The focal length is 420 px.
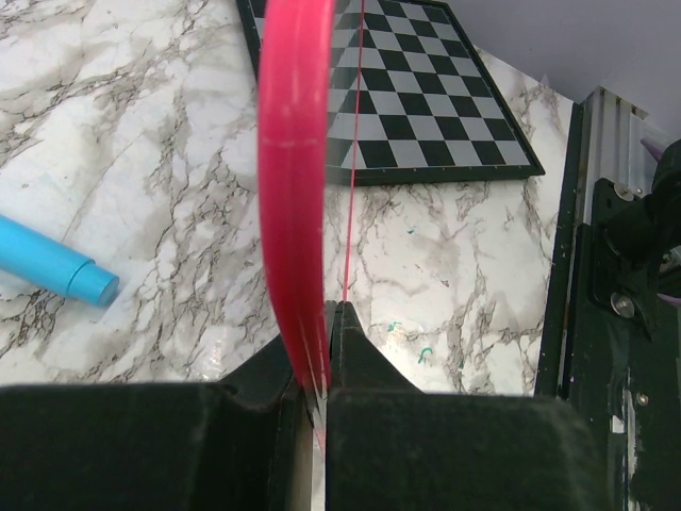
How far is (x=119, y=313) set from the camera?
297 millimetres

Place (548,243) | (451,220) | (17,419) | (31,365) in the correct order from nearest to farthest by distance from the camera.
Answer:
1. (17,419)
2. (31,365)
3. (451,220)
4. (548,243)

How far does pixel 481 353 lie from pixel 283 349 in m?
0.31

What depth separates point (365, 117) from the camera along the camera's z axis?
1.441 ft

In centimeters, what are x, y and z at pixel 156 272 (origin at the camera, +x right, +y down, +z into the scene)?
(-14.3, 0.9, 31.9)

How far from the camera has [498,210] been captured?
46.5 cm

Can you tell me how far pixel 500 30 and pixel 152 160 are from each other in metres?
0.56

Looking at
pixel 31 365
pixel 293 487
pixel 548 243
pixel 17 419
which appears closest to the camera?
pixel 17 419

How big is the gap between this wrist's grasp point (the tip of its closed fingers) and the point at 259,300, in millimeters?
194

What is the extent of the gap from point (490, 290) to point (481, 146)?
0.17m

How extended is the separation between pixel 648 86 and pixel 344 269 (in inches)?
23.42

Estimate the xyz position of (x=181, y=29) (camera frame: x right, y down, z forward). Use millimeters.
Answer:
(-176, -252, 449)

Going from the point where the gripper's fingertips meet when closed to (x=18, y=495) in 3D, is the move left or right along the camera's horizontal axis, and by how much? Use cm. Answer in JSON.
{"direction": "left", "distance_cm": 1.7}

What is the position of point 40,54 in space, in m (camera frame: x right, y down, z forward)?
(-0.279, -0.190, 0.380)

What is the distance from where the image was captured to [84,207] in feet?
1.07

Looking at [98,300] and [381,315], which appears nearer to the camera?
[98,300]

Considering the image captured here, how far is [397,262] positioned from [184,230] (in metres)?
0.19

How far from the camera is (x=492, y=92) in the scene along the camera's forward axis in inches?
21.05

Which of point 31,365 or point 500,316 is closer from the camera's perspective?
point 31,365

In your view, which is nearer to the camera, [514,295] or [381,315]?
[381,315]

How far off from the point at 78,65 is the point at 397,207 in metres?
0.33

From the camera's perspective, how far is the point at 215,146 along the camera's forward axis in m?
0.39

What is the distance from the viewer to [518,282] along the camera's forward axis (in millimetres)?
426

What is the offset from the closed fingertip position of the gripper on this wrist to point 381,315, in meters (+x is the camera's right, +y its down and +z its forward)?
(0.039, 0.029, 0.211)

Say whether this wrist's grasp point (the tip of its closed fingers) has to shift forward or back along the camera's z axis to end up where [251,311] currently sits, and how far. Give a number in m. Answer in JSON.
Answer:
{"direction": "forward", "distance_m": 0.178}

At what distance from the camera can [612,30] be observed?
58.8 cm

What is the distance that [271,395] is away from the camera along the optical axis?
0.07 m
